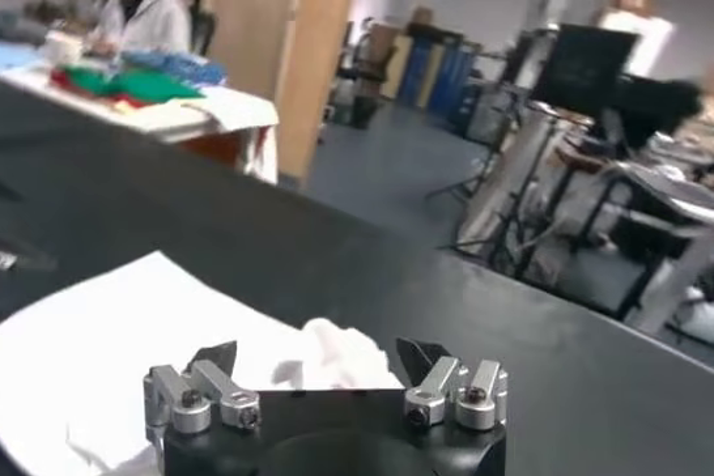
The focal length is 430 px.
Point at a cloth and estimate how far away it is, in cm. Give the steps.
Pixel: (157, 29)
Opposite edges: (97, 26), (190, 26)
Apparent size = 190 − 97 = 93 px
True size ≈ 41.7 cm
Distance = focal length × true size ÷ apparent size = 430 × 41.7 ÷ 93 = 192.8 cm
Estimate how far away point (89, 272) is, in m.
0.425
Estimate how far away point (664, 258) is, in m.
1.879
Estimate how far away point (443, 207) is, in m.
3.294
